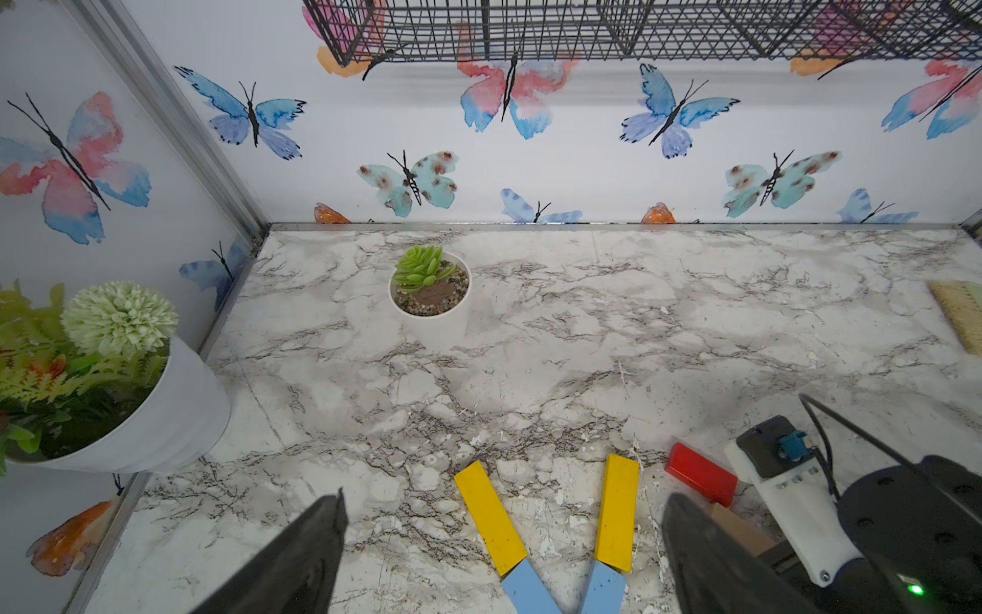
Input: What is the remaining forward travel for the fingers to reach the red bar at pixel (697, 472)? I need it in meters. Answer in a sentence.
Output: The approach depth from the fingertips to the red bar at pixel (697, 472) is about 0.178 m.
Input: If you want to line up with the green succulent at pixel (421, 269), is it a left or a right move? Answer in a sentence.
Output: To grasp the green succulent at pixel (421, 269), the jaws have to slide left.
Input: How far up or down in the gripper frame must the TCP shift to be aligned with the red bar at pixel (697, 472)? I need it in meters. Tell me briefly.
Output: Shift 0.201 m down.
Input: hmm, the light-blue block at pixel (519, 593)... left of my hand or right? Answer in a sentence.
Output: The light-blue block at pixel (519, 593) lies to the gripper's right.
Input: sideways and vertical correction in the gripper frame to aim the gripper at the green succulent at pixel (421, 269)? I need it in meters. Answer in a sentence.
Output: Move the gripper 0.077 m to the left and 0.037 m down.
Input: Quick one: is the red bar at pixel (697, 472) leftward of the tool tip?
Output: nope
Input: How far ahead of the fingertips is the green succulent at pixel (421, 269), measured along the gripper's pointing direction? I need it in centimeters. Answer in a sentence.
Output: Counting only the direction the gripper points, the green succulent at pixel (421, 269) is ahead of the jaw tips by 27.6 cm.
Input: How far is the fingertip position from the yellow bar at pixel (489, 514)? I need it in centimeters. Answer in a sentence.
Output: The distance from the fingertips to the yellow bar at pixel (489, 514) is 26.4 cm.
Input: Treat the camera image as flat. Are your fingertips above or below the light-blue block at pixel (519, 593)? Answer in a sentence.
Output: The fingertips appear above the light-blue block at pixel (519, 593) in the camera image.
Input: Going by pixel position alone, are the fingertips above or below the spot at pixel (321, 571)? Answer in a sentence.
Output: The fingertips appear above the spot at pixel (321, 571) in the picture.
